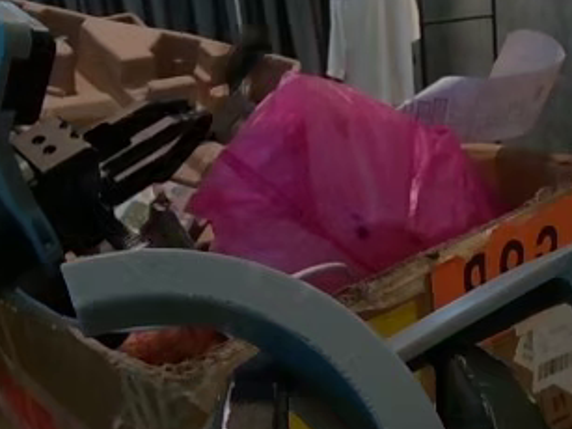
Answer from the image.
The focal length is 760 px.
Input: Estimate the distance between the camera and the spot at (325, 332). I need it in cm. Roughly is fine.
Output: 9 cm
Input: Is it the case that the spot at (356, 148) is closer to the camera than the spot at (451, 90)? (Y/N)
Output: Y
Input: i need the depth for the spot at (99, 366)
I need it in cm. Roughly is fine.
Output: 26 cm
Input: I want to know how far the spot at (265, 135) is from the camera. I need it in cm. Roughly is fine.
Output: 35 cm
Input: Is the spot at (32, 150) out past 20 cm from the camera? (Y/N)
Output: Y
